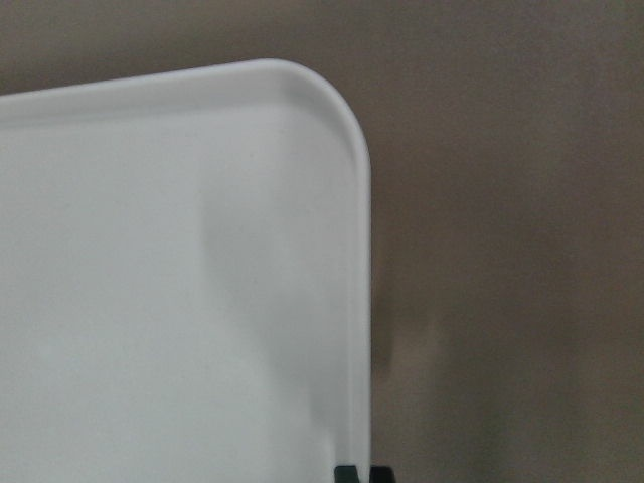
How far is pixel (395,65) from me, looking through this camera?
A: 0.17 m
B: 0.11 m
A
What's the z-distance of pixel (434,206) from the camera?
A: 0.31 m
B: 0.17 m
B
Find the distance between pixel (314,309) and the camera.
A: 0.04 m
B: 0.17 m
C: 0.02 m
D: 0.08 m
B
Camera distance of pixel (478,400)?
A: 0.37 m
B: 0.26 m
C: 0.18 m
D: 0.54 m
C
What is the distance between the camera and pixel (383,159)?
A: 0.26 m
B: 0.17 m
B
What distance is pixel (469,454) from the camera at?
A: 0.05 m
B: 0.12 m
C: 0.19 m
D: 0.08 m
C
